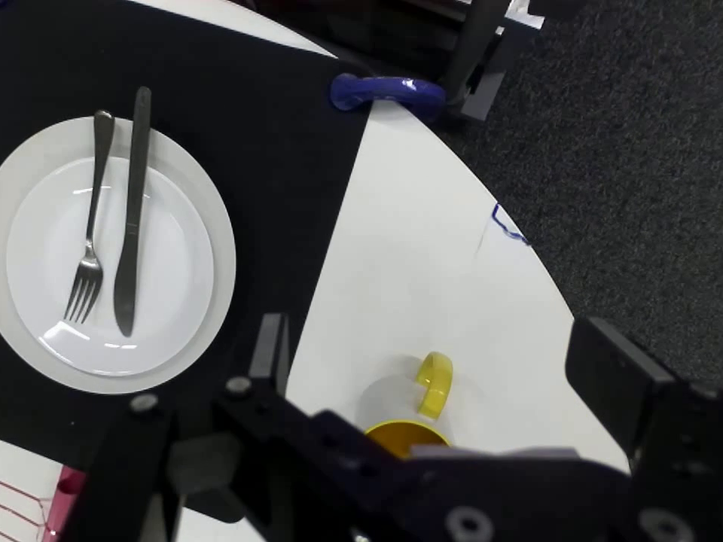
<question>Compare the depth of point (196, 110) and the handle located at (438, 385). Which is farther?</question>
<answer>point (196, 110)</answer>
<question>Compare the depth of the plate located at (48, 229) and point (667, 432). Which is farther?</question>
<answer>the plate located at (48, 229)</answer>
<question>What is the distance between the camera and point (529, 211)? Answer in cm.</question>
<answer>115.4 cm</answer>
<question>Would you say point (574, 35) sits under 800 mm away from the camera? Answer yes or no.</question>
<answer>no</answer>
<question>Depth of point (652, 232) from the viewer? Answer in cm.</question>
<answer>114.4 cm</answer>
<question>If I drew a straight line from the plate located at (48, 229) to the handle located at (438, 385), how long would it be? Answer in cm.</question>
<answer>36.1 cm</answer>
